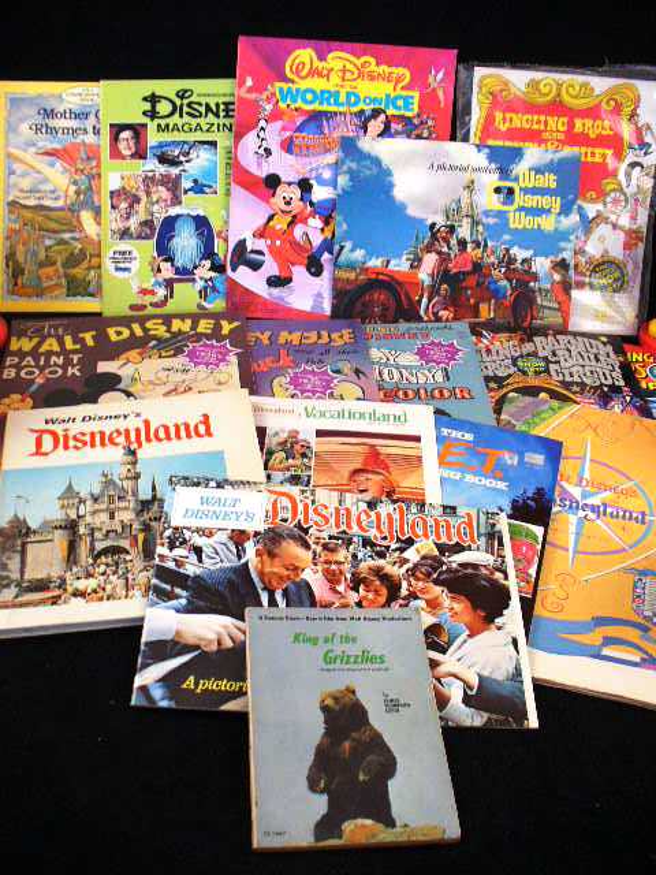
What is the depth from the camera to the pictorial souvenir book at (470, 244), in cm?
108.5
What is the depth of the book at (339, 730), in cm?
65.5
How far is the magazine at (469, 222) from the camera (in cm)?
108.5
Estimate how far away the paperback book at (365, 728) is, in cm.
65.5
